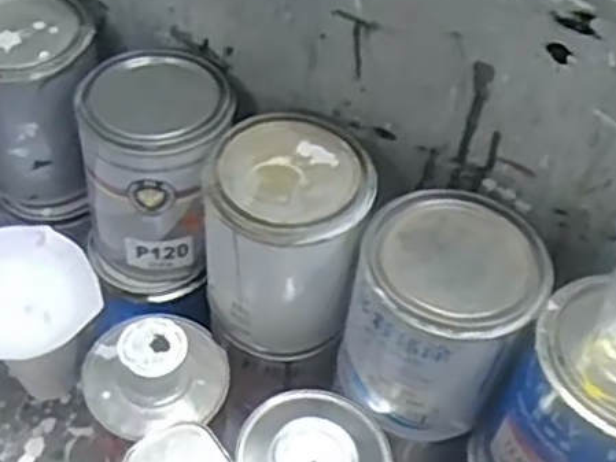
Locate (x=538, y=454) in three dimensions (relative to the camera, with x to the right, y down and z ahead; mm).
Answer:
(131, 129, 530)

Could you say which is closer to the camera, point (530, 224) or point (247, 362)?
point (530, 224)

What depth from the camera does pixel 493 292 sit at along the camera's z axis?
1.729 ft

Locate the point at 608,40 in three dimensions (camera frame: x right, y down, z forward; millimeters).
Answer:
(148, -95, 472)

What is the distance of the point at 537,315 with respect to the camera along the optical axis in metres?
0.517

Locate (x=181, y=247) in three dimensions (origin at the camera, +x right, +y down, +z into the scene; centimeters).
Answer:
(-9.2, 1.2, 64.8)

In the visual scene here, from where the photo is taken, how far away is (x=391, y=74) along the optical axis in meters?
0.562

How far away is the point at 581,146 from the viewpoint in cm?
52.1

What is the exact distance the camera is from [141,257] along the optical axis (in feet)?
2.121

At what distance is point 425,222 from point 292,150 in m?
0.098

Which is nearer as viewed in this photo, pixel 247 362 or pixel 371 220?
pixel 371 220

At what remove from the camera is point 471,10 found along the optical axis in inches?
19.71

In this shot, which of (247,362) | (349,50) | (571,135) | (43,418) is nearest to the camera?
(571,135)

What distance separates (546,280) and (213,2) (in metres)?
0.279

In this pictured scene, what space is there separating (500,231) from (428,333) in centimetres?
9.3

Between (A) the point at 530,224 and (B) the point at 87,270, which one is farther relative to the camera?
(B) the point at 87,270

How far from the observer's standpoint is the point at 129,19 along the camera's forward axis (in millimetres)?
666

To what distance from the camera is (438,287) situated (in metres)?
0.526

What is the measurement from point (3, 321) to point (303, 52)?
321 millimetres

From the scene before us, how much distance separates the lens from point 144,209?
2.012ft

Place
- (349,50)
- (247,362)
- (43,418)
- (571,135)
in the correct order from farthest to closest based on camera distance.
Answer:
(43,418) > (247,362) > (349,50) > (571,135)

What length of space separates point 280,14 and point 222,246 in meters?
0.154

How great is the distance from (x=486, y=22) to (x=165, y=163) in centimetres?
22.1
